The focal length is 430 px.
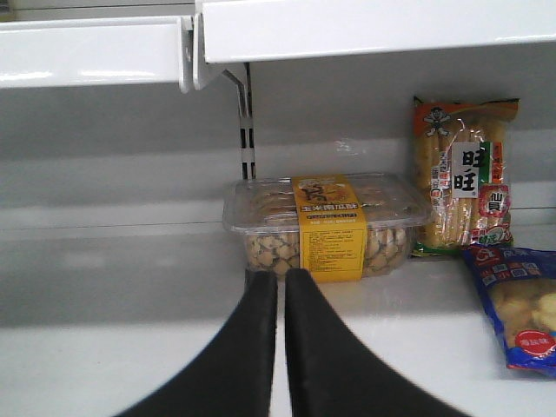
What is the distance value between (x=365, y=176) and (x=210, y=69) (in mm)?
393

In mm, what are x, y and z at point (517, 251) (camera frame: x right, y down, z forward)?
(268, 64, 489)

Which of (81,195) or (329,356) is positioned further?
(81,195)

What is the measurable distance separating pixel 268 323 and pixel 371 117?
0.52 metres

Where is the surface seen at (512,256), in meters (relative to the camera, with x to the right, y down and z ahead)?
(0.257, 0.068, 0.480)

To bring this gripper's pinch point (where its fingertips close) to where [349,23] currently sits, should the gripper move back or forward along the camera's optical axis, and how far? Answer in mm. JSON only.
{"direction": "forward", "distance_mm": 80}

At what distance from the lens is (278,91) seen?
1.823ft

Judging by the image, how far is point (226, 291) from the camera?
501 millimetres

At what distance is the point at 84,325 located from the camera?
18.01 inches

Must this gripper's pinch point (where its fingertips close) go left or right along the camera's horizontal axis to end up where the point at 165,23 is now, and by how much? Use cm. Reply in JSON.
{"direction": "left", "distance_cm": 5.6}

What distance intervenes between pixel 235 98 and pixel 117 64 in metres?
0.35

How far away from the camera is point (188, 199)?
611mm

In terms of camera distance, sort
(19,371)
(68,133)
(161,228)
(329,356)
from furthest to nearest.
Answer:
(161,228)
(68,133)
(19,371)
(329,356)

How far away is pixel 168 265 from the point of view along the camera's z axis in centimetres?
56.0

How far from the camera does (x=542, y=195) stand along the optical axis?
61.9 cm

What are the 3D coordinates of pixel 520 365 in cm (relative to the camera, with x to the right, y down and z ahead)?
(19.4, 13.7, 34.8)

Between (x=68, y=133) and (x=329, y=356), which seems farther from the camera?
(x=68, y=133)

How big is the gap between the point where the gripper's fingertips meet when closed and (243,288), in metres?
0.40

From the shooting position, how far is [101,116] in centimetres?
56.5

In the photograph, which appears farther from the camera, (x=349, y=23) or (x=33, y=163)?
(x=33, y=163)

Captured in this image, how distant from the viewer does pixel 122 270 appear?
21.81 inches

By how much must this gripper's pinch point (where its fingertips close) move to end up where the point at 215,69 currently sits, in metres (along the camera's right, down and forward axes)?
(-0.035, -0.099, 0.119)

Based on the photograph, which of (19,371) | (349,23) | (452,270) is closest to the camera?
(349,23)

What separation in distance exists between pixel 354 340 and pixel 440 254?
502mm

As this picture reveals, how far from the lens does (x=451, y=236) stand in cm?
54.0

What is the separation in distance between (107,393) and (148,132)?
12.85 inches

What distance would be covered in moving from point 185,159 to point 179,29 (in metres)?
0.39
